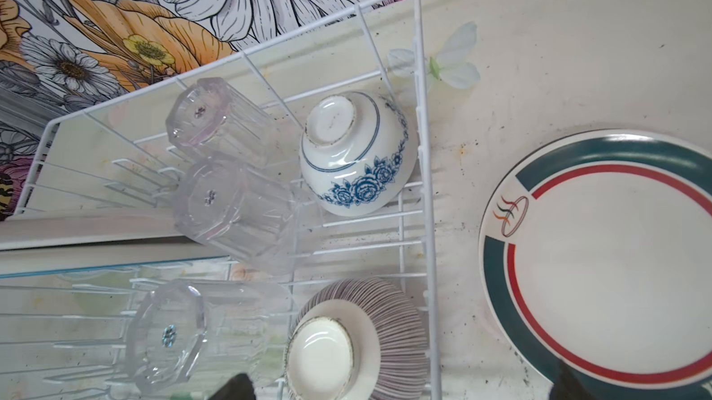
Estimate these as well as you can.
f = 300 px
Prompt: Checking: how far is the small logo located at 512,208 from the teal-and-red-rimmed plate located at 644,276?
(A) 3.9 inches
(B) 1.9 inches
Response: A

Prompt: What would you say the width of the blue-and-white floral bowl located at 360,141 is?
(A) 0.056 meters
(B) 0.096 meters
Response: B

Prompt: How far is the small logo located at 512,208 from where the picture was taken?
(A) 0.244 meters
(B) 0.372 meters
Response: A

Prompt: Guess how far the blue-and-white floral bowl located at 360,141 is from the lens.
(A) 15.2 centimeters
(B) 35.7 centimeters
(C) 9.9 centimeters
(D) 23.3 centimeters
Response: D

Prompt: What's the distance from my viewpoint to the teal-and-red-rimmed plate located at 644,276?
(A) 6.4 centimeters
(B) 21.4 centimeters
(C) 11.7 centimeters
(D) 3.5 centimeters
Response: B

